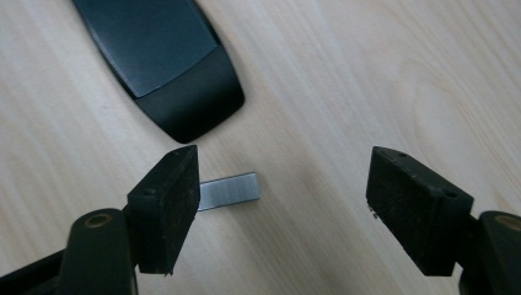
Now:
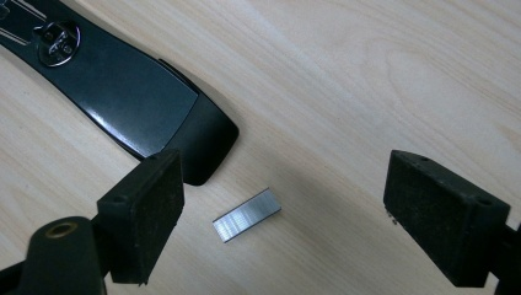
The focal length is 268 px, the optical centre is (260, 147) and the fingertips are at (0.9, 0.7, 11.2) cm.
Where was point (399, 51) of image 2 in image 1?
[432, 83]
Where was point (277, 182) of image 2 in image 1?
[265, 169]
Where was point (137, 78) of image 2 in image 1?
[154, 0]
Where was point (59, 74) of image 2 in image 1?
out of view
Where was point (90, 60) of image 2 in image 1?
out of view
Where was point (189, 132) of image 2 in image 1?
[194, 81]
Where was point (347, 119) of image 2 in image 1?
[357, 132]
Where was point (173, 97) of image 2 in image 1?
[189, 37]
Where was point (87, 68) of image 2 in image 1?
out of view
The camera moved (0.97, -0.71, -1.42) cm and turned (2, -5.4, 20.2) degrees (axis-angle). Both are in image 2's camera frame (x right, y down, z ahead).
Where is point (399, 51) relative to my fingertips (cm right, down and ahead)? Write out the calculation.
In image 1: (432, 83)
Lens distortion: small
With the camera's turn undone = (432, 83) rotated by (-2, 5.4, -20.2) degrees = (433, 26)
Parallax in x = 433 - 399 = 34 px
Pixels from centre = 433 - 260 = 173 px
Depth = (focal length · move right - pixels from centre · move ahead) / parallax = (268 · 0.97 - 173 · (-1.42)) / 34 = (259.96 - (-245.66)) / 34 = 505.62 / 34 = 14.9 cm
Right of the camera ≈ 7.9 cm
Down from the camera ≈ -5.4 cm
From the fingertips = (right, down, depth) - fingertips = (7.9, -5.4, 14.9) - (0.9, 0.7, 11.2) = (7.0, -6.1, 3.7) cm
Would the fingertips close on that exact spot? no
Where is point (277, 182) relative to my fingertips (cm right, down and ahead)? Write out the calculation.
In image 1: (265, 169)
Lens distortion: small
With the camera's turn undone = (265, 169) rotated by (-2, 5.4, -20.2) degrees = (299, 171)
Parallax in x = 299 - 277 = 22 px
Pixels from centre = 299 - 260 = 39 px
Depth = (focal length · move right - pixels from centre · move ahead) / parallax = (268 · 0.97 - 39 · (-1.42)) / 22 = (259.96 - (-55.38)) / 22 = 315.34 / 22 = 14.3 cm
Right of the camera = (x - centre x) · depth / focal length = (277 - 260) · 14.3 / 268 = 0.9 cm
Down from the camera = (y - centre y) · depth / focal length = (182 - 147) · 14.3 / 268 = 1.9 cm
From the fingertips = (right, down, depth) - fingertips = (0.9, 1.9, 14.3) - (0.9, 0.7, 11.2) = (0.0, 1.2, 3.1) cm
Would the fingertips close on that exact spot? no
